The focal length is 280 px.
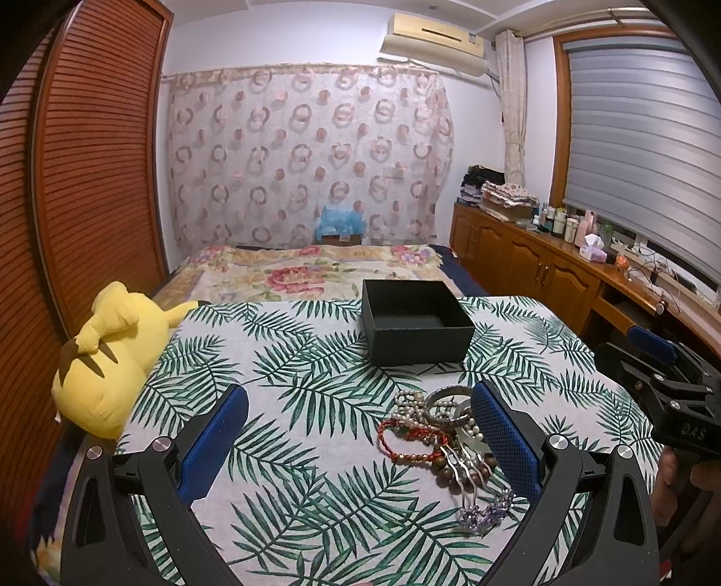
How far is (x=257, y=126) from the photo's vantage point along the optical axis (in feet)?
5.41

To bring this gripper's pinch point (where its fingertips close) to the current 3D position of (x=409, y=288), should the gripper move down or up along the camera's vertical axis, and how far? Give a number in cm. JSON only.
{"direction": "up", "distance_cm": 6.3}

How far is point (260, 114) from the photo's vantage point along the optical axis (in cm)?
160.2

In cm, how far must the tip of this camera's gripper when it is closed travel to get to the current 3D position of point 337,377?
19.5

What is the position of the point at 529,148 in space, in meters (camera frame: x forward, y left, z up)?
(1.650, -1.357, 1.276)

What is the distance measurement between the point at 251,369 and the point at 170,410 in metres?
0.12

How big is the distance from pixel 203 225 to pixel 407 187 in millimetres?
1689

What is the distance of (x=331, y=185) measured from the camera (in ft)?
6.59

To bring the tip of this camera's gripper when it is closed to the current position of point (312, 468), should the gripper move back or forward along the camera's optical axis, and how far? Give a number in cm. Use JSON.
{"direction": "forward", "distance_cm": 8.5}

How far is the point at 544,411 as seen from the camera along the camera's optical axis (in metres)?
0.27

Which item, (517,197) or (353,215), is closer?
(517,197)

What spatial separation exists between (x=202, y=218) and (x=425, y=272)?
5.803ft

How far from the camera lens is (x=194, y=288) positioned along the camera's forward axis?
98.8 centimetres

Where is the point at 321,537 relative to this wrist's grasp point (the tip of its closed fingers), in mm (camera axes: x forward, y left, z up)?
(28, 30, -143)

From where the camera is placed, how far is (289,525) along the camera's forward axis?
164mm

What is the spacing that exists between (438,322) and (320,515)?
32.5 centimetres

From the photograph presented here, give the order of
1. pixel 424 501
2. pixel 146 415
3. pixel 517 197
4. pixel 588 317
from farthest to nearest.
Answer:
pixel 517 197 → pixel 588 317 → pixel 146 415 → pixel 424 501

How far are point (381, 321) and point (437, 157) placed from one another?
2.08 metres

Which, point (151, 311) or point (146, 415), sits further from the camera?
point (151, 311)

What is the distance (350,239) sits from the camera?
2.03 m

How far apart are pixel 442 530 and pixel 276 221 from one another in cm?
219.4

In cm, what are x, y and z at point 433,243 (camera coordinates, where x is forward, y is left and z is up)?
(230.0, -63.6, 55.1)

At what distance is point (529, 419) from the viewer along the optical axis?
77 mm

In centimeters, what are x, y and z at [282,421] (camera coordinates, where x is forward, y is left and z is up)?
(25.7, 7.9, -11.6)

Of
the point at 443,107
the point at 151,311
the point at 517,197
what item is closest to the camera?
the point at 151,311

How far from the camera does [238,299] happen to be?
102.4cm

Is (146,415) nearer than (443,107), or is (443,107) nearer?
(146,415)
